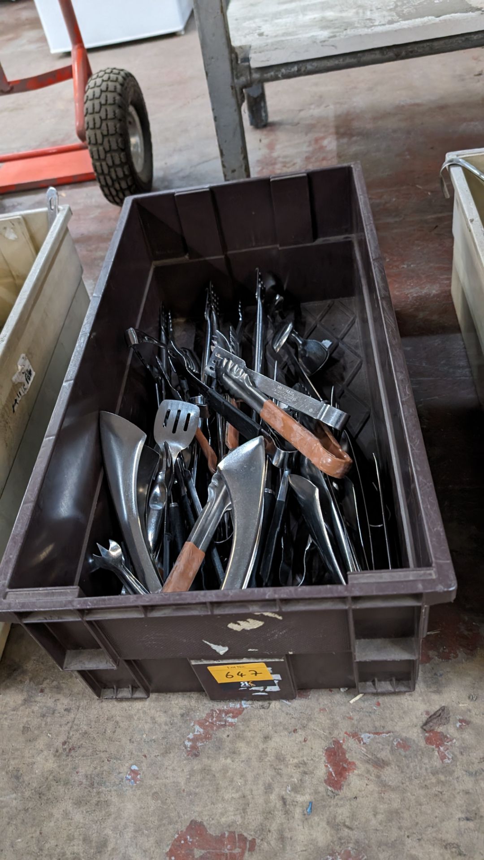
the slotted spatula seen at (176, 441) vs the black rubber tyre nearer	The slotted spatula
depth to the stainless steel utensil seen at (127, 489)	1000 millimeters
the metal utensil handle seen at (198, 538) z-depth	925 millimeters
